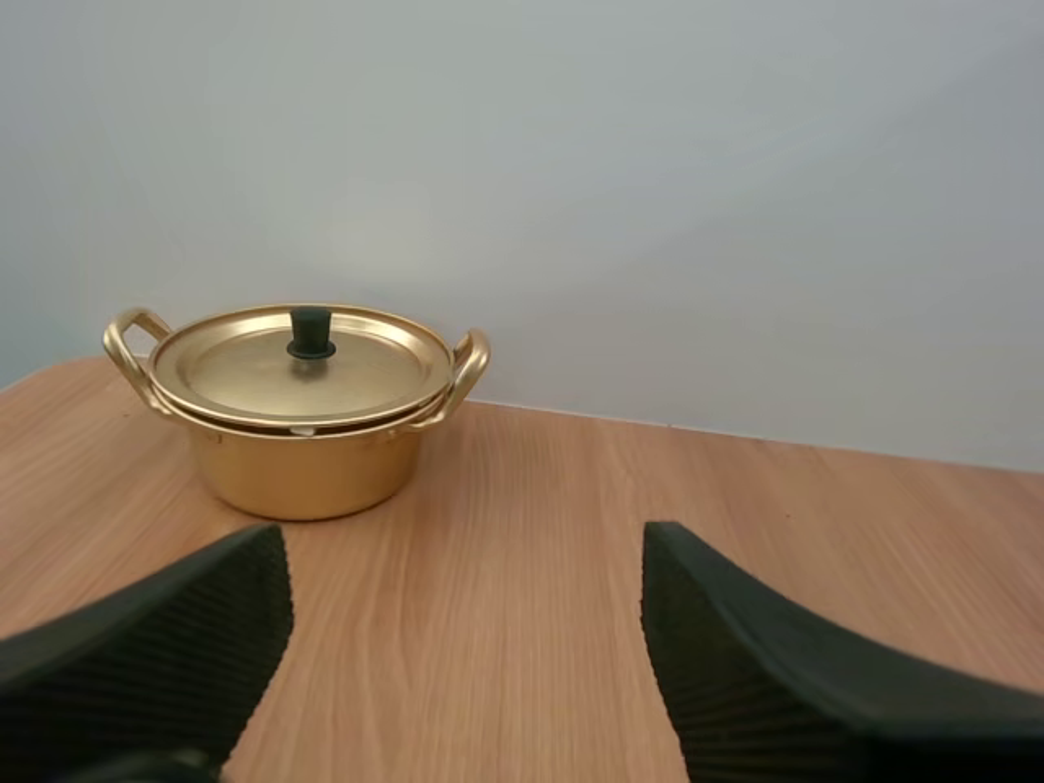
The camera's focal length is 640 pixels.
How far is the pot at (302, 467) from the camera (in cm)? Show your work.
Actual size ≈ 12.5 cm
Opposite edges: (296, 305), (296, 521)
Size in the image = 521 - 305 = 216 px
Depth = focal length × actual size / size in the image = 640 × 12.5 / 216 = 37.0 cm
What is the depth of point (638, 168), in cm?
42.9
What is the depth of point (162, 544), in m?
0.329
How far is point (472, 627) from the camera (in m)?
0.305
